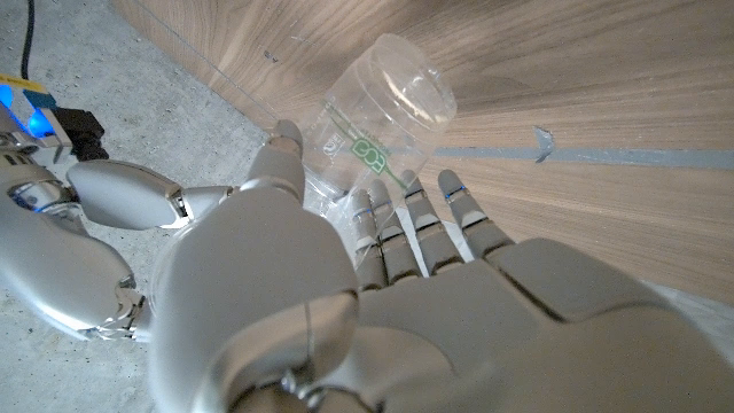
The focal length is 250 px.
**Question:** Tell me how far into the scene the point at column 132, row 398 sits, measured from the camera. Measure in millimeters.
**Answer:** 811

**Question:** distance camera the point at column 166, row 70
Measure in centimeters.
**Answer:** 69

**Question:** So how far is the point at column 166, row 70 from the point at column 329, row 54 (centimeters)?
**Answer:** 65

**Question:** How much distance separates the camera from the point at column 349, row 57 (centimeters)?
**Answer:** 29

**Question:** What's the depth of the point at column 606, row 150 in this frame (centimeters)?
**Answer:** 21

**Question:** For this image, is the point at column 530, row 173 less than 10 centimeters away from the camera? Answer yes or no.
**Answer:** no

